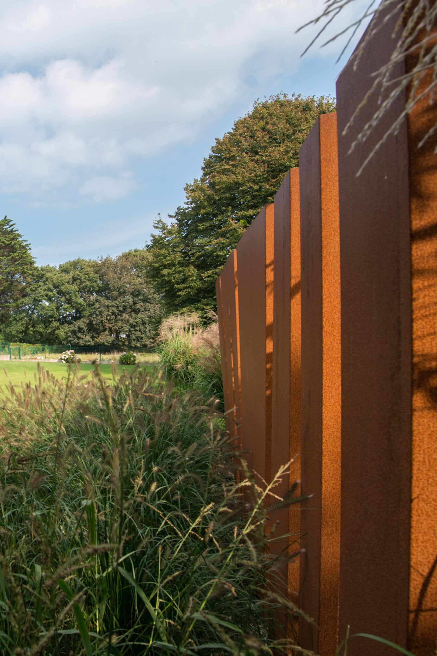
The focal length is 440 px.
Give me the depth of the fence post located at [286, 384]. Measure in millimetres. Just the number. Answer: 1903
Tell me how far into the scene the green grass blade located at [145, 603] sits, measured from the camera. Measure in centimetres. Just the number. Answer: 153.4
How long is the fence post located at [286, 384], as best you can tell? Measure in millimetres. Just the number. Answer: 2004
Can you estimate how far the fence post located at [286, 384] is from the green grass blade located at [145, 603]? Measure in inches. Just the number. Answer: 38.4
